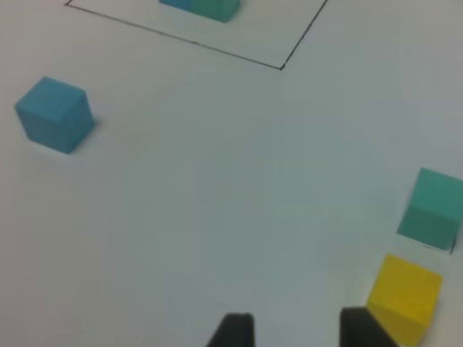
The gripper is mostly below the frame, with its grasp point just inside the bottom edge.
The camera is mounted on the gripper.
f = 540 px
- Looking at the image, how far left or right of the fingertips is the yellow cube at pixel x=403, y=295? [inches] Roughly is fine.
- 4 inches to the right.
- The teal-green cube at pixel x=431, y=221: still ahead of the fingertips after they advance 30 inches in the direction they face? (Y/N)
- N.
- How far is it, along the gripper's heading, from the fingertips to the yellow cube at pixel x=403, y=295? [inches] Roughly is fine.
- About 8 inches.
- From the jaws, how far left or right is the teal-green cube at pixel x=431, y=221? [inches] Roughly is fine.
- 5 inches to the right.
